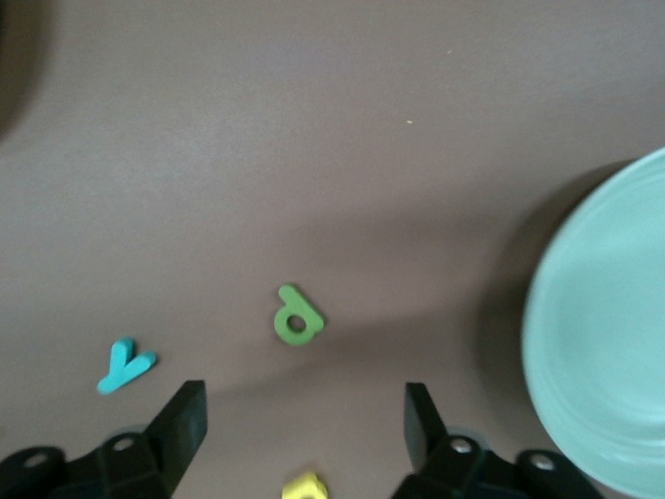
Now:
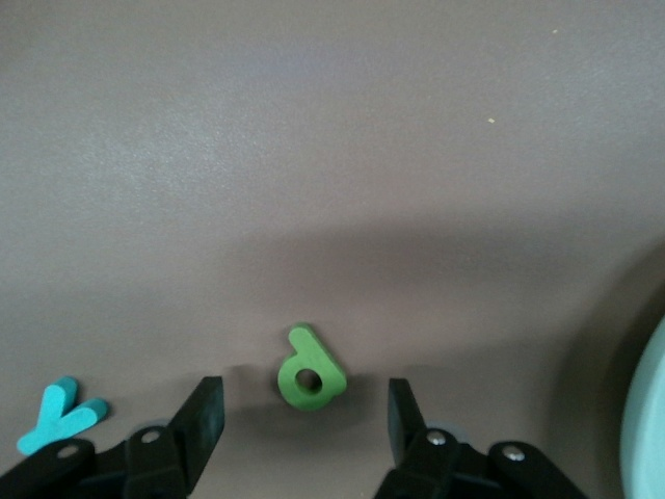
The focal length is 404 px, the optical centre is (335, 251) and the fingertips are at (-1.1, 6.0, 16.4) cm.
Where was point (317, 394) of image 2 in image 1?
[302, 332]
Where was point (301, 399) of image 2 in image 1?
[291, 337]
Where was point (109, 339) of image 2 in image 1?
[152, 307]
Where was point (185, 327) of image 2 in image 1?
[204, 293]
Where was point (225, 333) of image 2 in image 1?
[233, 294]
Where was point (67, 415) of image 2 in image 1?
[128, 364]
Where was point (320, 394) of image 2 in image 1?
[305, 332]
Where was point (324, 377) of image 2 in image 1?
[307, 320]
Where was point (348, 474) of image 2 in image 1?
[330, 390]
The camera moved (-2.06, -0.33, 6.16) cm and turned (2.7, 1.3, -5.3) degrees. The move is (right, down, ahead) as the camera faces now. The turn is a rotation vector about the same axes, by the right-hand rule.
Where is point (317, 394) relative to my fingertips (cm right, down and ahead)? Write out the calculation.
In image 1: (302, 332)
Lens distortion: small
With the camera's turn undone = (302, 332) rotated by (-2.7, -1.3, 5.3) degrees = (284, 348)
Shift in y = 348 − 394 = -46 px
Pixels from centre = 348 − 251 = 97 px
Depth = (focal length × move down − pixels from centre × move ahead) ÷ shift = (404 × (-0.33) − 97 × 6.16) ÷ (-46) = (-133.32 − 597.52) ÷ (-46) = -730.84 ÷ (-46) = 15.9 cm
Right of the camera = (x − centre x) × depth ÷ focal length = (317 − 335) × 15.9 ÷ 404 = -0.7 cm
Down from the camera = (y − centre y) × depth ÷ focal length = (394 − 251) × 15.9 ÷ 404 = 5.6 cm
Offset = (right, down, depth) − fingertips = (-0.7, 5.6, 15.9) − (-1.1, 6.0, 16.4) = (0.4, -0.4, -0.5) cm
Between the fingers? yes
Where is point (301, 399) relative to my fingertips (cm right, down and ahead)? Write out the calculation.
In image 1: (291, 337)
Lens distortion: small
With the camera's turn undone = (291, 337) rotated by (-2.7, -1.3, 5.3) degrees = (272, 352)
Shift in y = 352 − 399 = -47 px
Pixels from centre = 352 − 251 = 101 px
Depth = (focal length × move down − pixels from centre × move ahead) ÷ shift = (404 × (-0.33) − 101 × 6.16) ÷ (-47) = (-133.32 − 622.16) ÷ (-47) = -755.48 ÷ (-47) = 16.1 cm
Right of the camera = (x − centre x) × depth ÷ focal length = (301 − 335) × 16.1 ÷ 404 = -1.4 cm
Down from the camera = (y − centre y) × depth ÷ focal length = (399 − 251) × 16.1 ÷ 404 = 5.9 cm
Offset = (right, down, depth) − fingertips = (-1.4, 5.9, 16.1) − (-1.1, 6.0, 16.4) = (-0.3, -0.1, -0.3) cm
Between the fingers? yes
